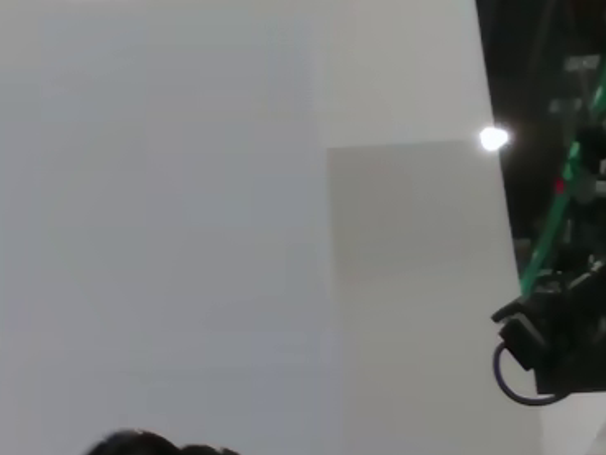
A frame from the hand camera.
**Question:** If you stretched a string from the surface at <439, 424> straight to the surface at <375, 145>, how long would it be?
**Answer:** 0.59 meters

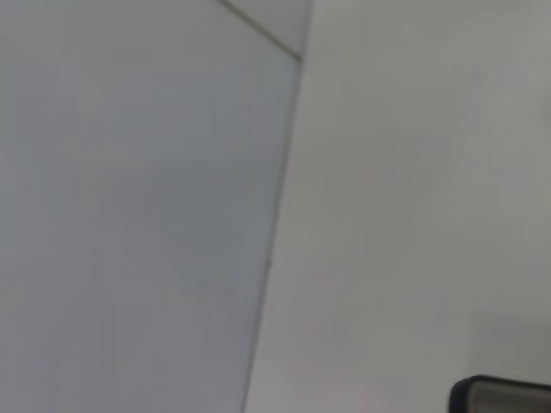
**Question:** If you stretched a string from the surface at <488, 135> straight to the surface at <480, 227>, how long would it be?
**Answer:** 0.05 meters

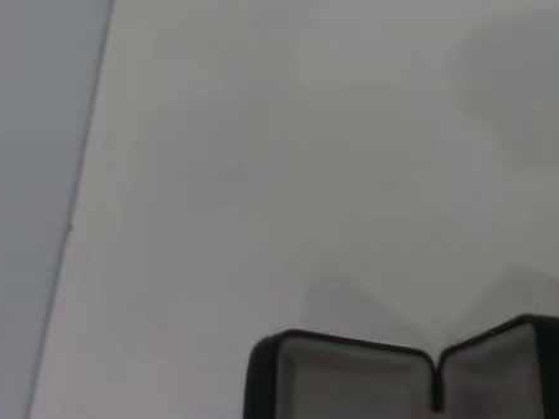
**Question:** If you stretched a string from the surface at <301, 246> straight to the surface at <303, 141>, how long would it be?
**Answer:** 0.05 meters

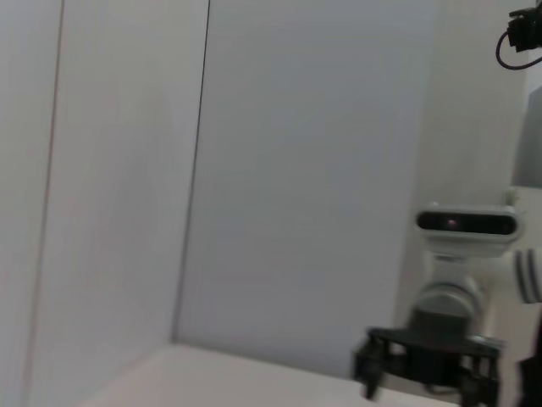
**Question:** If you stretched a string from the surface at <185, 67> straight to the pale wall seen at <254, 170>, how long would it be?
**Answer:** 0.21 meters

